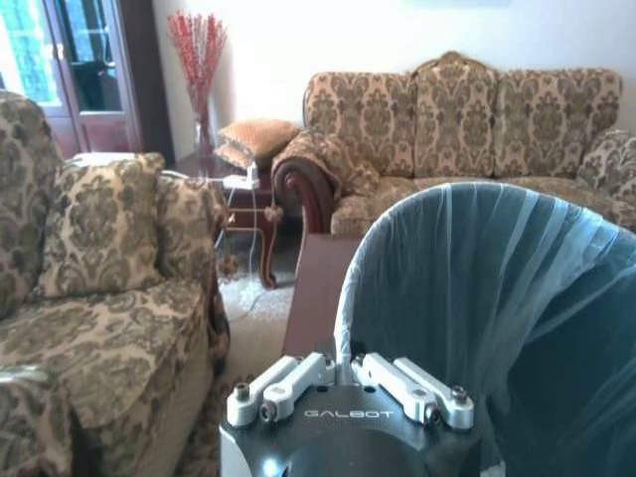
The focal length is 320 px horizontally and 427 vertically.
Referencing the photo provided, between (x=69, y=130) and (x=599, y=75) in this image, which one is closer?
(x=599, y=75)

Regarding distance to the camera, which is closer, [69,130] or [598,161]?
[598,161]

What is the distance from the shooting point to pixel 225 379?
153.0cm

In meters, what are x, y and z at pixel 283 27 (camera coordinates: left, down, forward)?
(0.286, -1.196, 2.419)

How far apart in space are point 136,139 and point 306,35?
1357 millimetres

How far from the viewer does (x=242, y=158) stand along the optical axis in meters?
2.165

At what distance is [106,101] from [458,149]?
2476 millimetres

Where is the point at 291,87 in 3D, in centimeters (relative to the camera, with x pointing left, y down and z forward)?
(23.6, -89.4, 253.1)

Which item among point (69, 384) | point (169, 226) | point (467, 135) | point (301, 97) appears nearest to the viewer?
point (69, 384)

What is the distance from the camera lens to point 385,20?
2.357 m

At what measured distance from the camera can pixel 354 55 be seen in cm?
243.6

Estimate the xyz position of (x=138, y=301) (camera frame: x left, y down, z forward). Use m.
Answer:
(0.635, 0.159, 1.117)

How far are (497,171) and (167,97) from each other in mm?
2551

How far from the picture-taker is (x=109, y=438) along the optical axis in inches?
30.78

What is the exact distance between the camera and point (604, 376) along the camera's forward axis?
0.222 metres

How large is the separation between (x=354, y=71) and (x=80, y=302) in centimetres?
206.4

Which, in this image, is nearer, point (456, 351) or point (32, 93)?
point (456, 351)

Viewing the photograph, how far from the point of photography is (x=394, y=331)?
0.233m

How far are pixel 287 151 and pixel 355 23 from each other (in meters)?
1.081

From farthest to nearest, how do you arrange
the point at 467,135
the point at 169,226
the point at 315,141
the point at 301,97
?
the point at 301,97 > the point at 467,135 > the point at 315,141 > the point at 169,226

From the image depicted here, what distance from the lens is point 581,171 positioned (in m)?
2.147

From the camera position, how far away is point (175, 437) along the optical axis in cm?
112.1

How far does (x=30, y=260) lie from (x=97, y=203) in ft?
0.920
